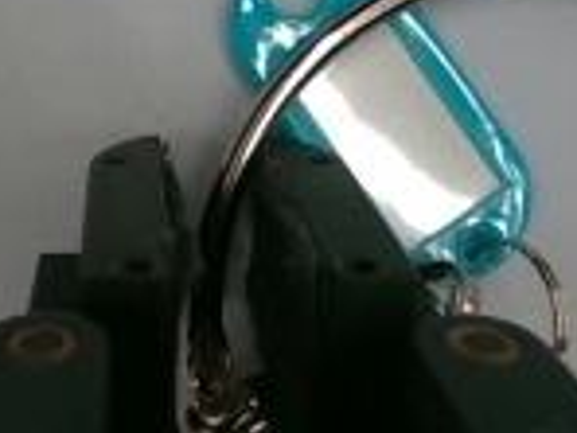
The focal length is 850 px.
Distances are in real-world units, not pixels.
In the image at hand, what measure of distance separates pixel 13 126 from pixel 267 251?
0.041 m

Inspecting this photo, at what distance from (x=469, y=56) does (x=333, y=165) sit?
3.3 cm

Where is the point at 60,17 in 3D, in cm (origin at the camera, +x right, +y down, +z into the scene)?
(-2.9, -2.5, 10.4)

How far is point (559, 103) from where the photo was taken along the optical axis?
0.113 meters

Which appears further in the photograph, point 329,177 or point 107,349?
point 329,177

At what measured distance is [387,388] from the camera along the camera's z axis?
0.238ft

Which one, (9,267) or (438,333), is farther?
(9,267)

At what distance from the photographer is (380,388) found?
0.073m

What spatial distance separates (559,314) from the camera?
0.118 meters

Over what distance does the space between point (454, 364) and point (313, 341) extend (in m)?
0.011

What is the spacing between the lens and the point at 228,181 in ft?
0.324

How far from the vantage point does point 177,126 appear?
108 millimetres

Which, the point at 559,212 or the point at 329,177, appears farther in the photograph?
the point at 559,212

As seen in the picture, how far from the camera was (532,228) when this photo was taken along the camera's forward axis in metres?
0.116

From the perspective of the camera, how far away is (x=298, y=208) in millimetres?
80

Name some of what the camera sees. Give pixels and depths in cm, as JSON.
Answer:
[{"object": "teal tag", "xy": [384, 111], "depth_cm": 10.8}]

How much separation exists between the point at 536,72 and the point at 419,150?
1.8 cm

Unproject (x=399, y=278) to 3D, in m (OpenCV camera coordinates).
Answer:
(0.008, 0.005, 0.070)
